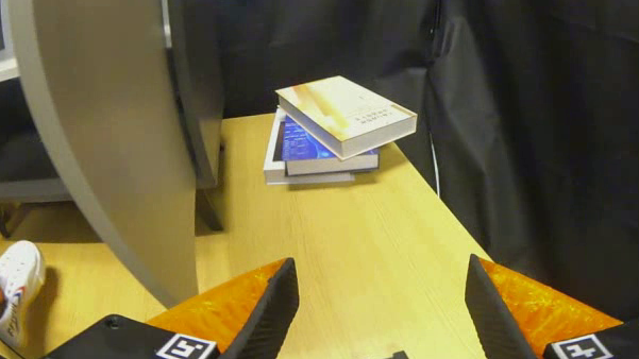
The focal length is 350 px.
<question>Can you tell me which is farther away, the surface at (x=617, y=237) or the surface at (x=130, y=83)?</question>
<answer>The surface at (x=617, y=237)</answer>
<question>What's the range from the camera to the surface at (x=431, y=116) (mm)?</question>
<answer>Roughly 918 mm</answer>
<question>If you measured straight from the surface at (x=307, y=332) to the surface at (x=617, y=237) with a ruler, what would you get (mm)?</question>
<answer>Roughly 584 mm</answer>
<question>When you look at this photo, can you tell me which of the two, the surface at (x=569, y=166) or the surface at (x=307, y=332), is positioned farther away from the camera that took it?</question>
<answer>The surface at (x=569, y=166)</answer>
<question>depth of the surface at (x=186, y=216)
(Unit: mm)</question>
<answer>Roughly 315 mm</answer>
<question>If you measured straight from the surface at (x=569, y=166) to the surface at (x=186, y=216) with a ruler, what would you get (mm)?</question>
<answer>Roughly 668 mm</answer>
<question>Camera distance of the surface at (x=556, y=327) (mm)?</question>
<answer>Roughly 77 mm</answer>
